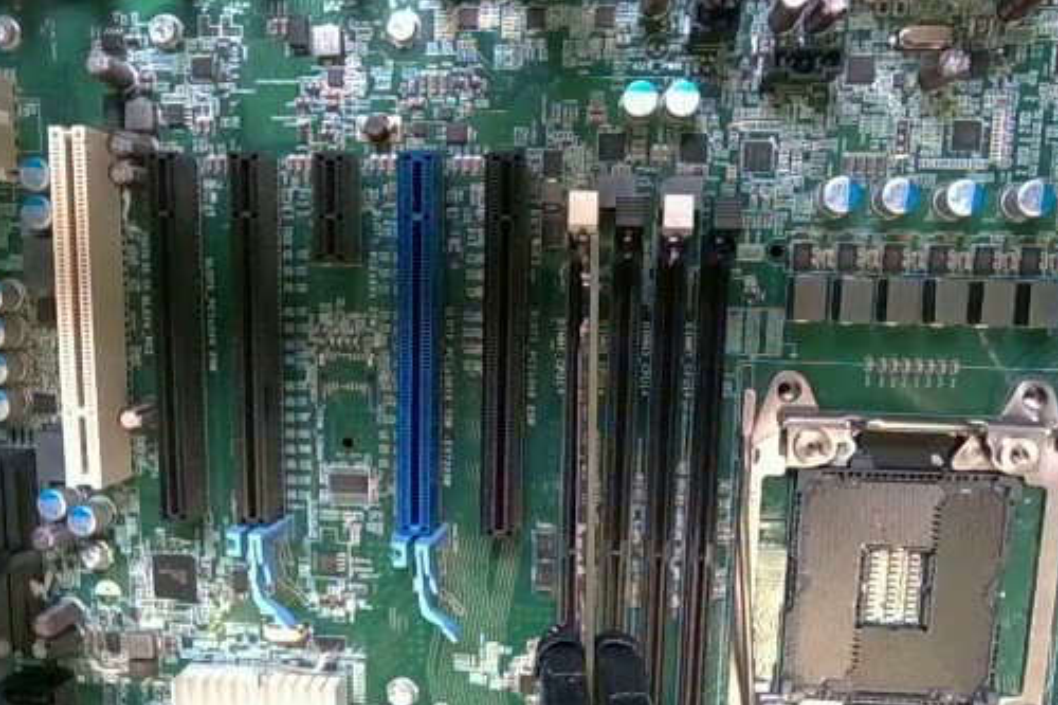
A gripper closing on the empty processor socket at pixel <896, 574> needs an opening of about 4.9cm.
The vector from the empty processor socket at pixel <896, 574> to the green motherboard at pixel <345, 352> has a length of 14.5cm.
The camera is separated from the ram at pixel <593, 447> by 19.7cm.
